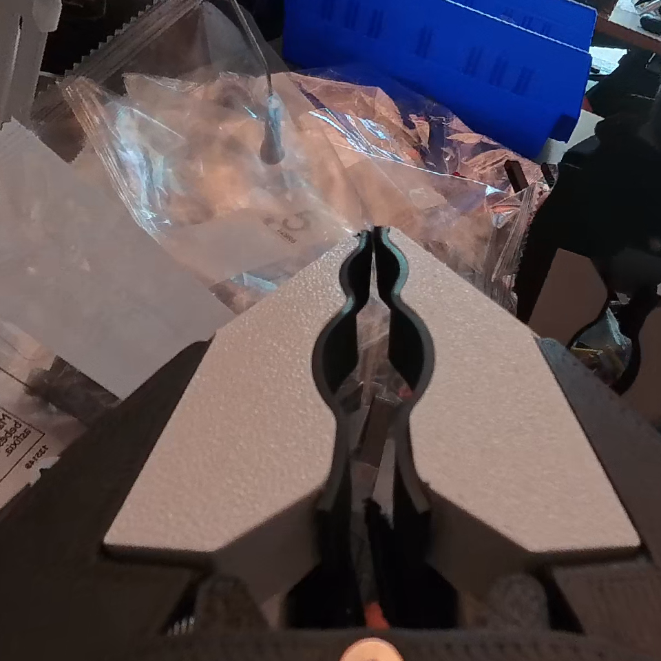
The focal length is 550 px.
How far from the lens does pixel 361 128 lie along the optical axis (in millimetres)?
351

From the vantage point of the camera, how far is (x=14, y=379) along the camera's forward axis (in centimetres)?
22.7

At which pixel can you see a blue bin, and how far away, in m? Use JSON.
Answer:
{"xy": [437, 39], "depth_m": 0.455}

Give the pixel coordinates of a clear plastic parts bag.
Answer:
[215,161]

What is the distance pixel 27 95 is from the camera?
0.21 m

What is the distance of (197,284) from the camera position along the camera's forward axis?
0.17 meters

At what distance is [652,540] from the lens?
0.06 metres

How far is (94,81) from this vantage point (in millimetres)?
270

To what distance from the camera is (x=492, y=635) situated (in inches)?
2.09

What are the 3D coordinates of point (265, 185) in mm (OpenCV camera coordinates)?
(-33, -80, 297)

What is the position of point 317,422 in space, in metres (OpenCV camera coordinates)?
(-0.001, 0.013, 0.081)

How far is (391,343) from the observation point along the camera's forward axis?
0.359 ft
